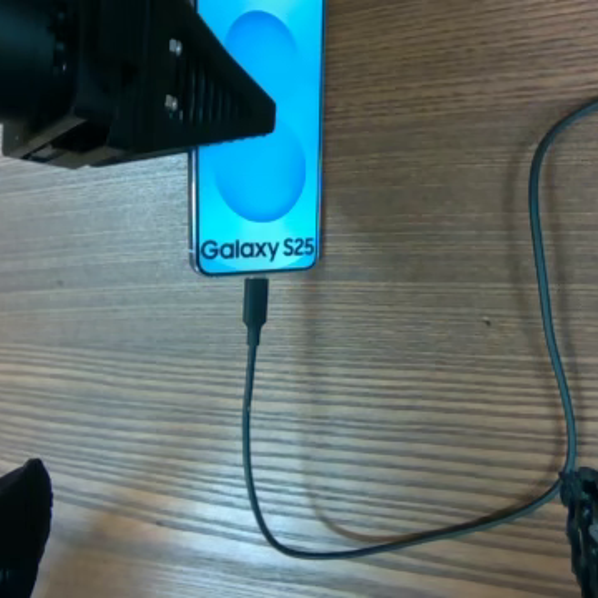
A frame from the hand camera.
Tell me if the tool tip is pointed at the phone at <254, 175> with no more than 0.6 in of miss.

no

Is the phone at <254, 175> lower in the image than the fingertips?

no

